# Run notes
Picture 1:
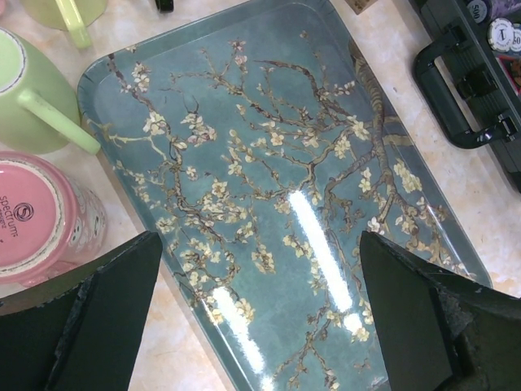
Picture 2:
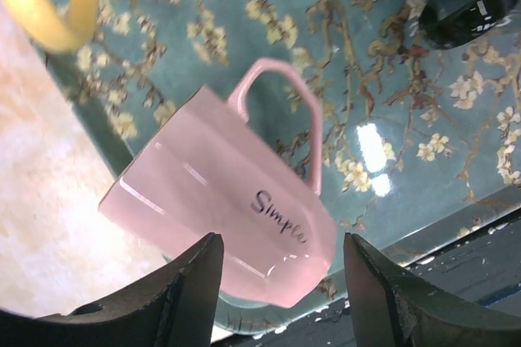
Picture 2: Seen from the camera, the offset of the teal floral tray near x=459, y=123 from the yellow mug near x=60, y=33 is 20 cm right, 1 cm down and 12 cm forward.
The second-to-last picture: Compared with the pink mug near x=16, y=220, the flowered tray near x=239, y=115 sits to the right in the photo.
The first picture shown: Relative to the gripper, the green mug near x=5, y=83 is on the left.
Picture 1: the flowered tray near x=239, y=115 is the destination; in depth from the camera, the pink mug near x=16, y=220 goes farther
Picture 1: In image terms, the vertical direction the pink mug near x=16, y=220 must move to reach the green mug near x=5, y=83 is up.
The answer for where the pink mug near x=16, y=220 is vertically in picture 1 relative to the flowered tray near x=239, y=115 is down.
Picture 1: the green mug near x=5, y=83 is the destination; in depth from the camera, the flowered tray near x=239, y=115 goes closer
